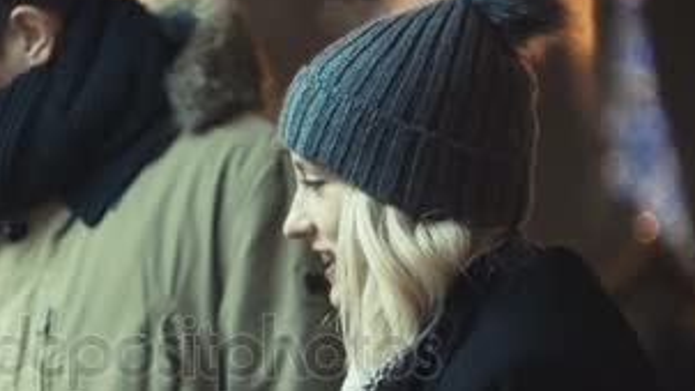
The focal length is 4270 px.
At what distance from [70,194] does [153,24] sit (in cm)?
25

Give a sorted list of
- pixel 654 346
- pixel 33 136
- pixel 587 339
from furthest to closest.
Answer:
pixel 654 346 > pixel 33 136 > pixel 587 339

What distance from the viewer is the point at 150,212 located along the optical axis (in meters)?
5.50

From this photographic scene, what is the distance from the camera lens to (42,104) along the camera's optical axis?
541 cm

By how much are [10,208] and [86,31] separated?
26 centimetres

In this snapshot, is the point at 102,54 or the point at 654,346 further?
the point at 654,346

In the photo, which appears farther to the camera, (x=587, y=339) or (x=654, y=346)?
(x=654, y=346)

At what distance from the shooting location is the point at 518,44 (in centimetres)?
487

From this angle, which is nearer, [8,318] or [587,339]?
[587,339]

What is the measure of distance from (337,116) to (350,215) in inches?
4.4

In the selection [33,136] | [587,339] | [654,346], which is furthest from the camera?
[654,346]

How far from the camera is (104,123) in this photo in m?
5.47

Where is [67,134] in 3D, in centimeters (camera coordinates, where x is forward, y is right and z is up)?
(541, -35, 8)

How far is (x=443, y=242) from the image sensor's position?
15.4ft

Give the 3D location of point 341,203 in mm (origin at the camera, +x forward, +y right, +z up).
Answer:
(4779, -6, -9)

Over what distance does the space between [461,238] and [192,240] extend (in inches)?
32.4

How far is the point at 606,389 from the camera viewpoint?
449 centimetres

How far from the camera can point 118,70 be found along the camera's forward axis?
548 centimetres

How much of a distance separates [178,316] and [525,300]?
965 millimetres

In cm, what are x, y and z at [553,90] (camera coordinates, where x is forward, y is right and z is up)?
(810, 39, 20)

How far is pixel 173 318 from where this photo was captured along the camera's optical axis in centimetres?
544

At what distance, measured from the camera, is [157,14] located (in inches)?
223

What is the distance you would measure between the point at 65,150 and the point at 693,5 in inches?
229
